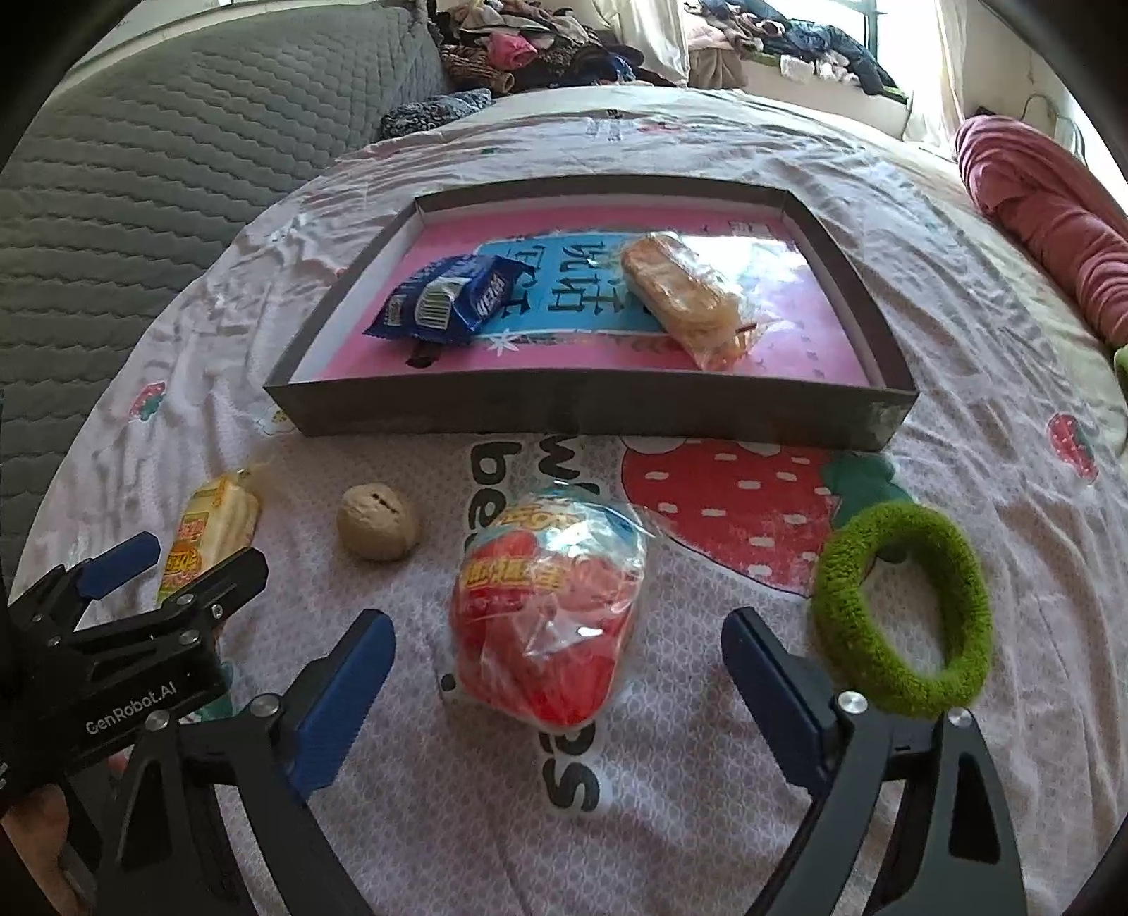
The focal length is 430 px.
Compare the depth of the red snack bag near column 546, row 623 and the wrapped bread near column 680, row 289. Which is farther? wrapped bread
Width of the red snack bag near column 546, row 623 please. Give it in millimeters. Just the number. 43
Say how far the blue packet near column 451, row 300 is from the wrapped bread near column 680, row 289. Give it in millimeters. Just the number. 111
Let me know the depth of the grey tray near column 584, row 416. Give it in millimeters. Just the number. 173
